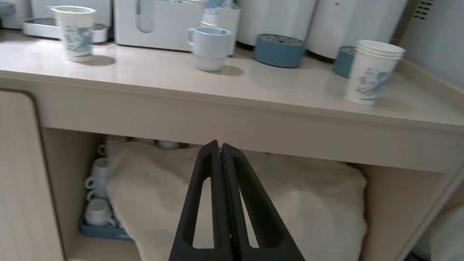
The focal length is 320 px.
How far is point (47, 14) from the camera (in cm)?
76.8
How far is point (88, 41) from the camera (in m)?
0.601
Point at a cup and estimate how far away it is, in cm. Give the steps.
Position in the image: (371, 72)
Endpoints: (350, 68), (389, 77)
Size in the image = sqrt((389 - 350)^2 + (77 - 68)^2) = 40 px
True size: about 6.7 cm
Distance = focal length * true size / size in the image = 320 * 6.7 / 40 = 53.6 cm
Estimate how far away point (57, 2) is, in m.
0.756
